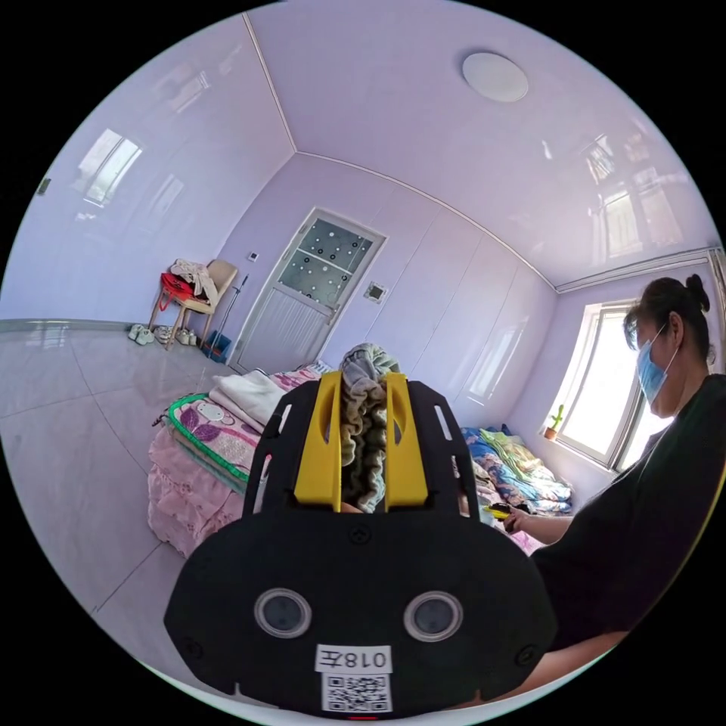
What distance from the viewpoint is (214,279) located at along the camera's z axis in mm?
2125

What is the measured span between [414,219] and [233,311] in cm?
255.6

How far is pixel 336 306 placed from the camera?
2.355m

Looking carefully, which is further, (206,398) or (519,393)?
(519,393)

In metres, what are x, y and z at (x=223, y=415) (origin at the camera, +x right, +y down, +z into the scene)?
(-0.392, 0.130, 0.504)

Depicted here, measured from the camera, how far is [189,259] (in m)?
1.830

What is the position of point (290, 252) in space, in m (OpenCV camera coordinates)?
(-0.916, -1.420, 2.284)

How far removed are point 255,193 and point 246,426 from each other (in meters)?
3.299

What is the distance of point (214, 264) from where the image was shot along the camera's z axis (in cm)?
217.5

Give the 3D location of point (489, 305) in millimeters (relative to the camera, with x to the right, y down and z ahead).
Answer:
(1586, -794, 2369)

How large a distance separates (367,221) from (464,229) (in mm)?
1293

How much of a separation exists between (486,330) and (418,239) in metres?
1.415

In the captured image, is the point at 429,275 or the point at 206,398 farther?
the point at 429,275

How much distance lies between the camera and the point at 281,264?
2.294 meters

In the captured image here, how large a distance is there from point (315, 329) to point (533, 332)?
2.929 m

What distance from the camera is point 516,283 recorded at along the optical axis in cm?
235.1

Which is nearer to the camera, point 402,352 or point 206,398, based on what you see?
point 206,398

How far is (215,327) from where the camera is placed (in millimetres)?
2301

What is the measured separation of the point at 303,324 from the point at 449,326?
171.0cm

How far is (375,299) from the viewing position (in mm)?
2345

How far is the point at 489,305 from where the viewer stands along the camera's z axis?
236.8 centimetres
